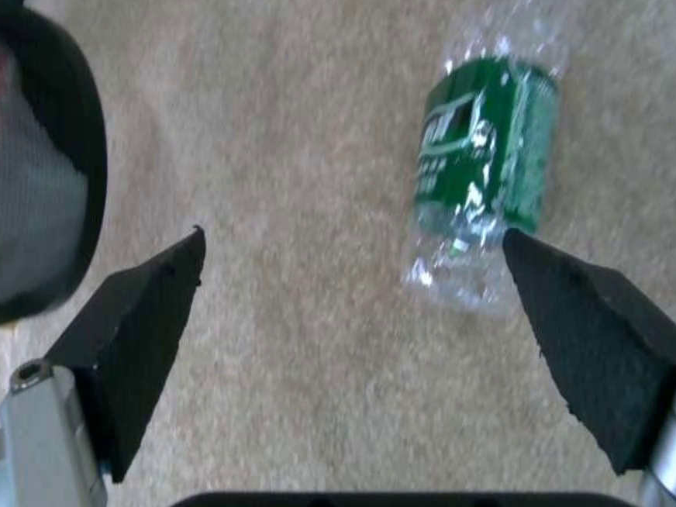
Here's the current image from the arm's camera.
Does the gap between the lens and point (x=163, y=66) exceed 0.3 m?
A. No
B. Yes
B
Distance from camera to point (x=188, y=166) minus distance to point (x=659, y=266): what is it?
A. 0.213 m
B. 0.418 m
A
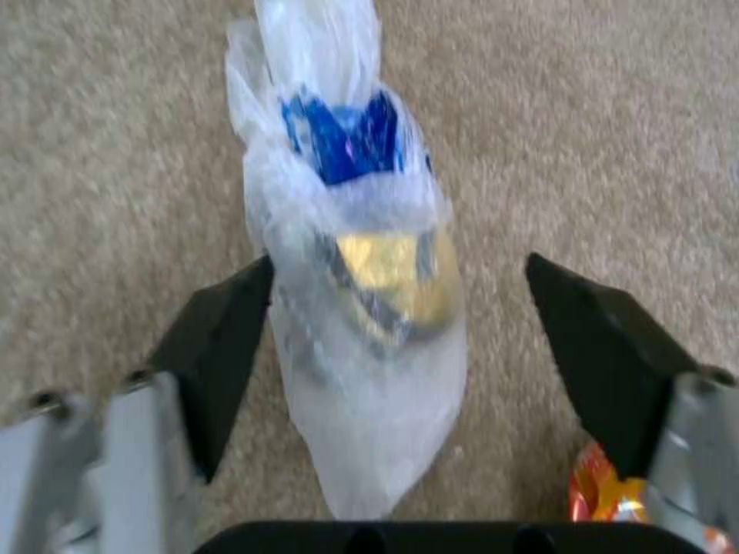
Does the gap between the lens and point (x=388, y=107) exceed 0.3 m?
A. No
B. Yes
A
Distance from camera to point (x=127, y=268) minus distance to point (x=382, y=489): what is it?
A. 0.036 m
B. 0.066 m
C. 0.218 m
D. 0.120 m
A
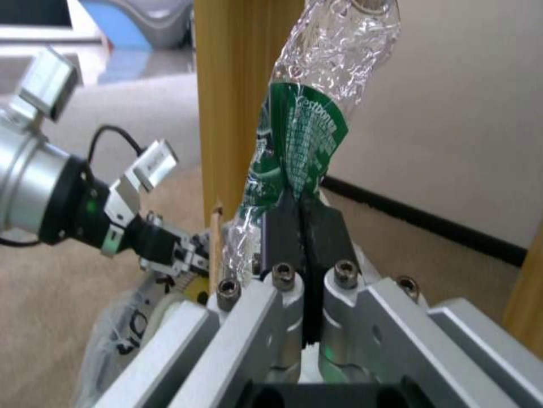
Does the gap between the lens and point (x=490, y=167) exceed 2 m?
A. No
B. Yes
A
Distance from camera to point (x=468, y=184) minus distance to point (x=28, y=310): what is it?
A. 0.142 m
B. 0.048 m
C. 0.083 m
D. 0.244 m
D
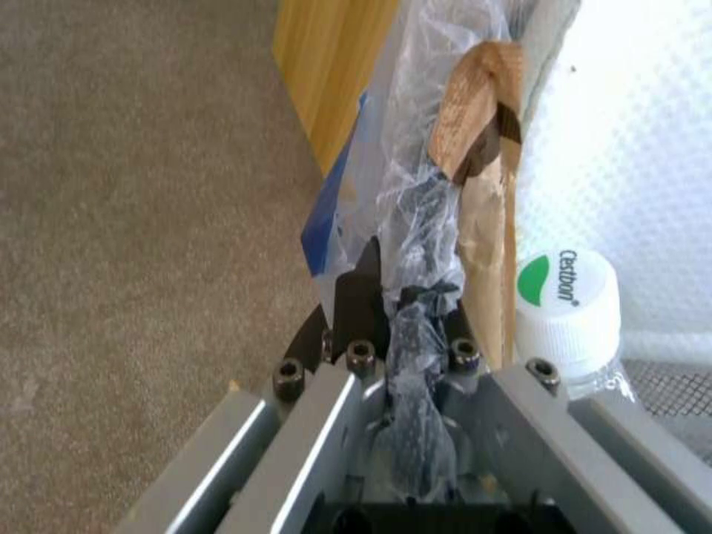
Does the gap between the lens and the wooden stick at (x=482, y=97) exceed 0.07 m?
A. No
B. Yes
B
